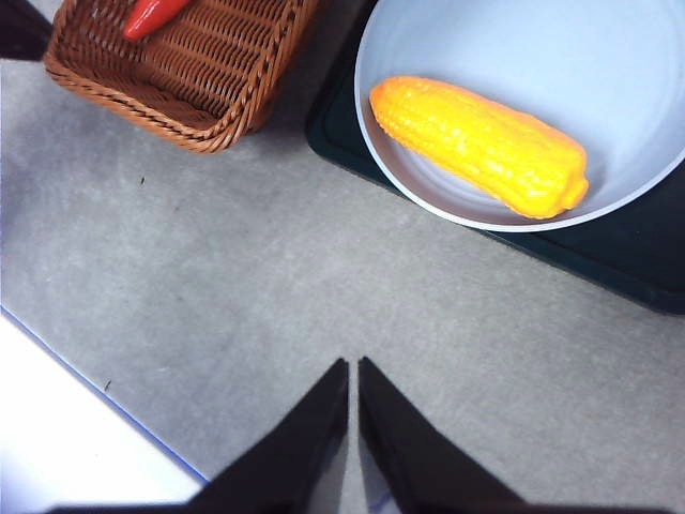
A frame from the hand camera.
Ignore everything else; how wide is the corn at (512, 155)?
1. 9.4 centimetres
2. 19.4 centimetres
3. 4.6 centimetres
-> 3
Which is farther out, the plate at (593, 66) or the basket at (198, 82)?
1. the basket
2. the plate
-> 1
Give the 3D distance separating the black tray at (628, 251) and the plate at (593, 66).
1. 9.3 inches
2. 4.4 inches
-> 2
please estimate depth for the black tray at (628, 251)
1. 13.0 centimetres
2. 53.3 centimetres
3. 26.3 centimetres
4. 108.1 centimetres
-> 3
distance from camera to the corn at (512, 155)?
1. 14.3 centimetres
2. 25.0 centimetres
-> 2
